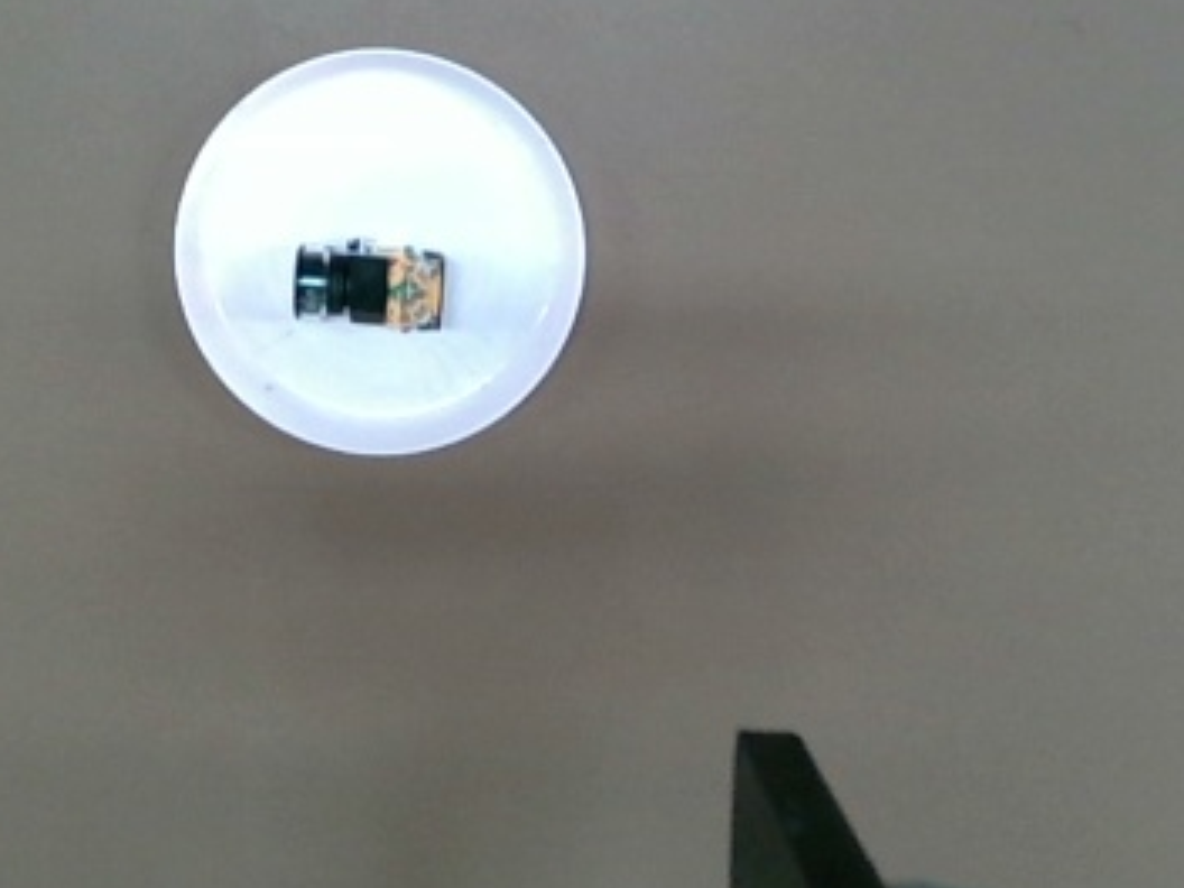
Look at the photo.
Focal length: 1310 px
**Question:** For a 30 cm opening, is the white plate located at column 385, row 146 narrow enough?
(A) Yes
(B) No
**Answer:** A

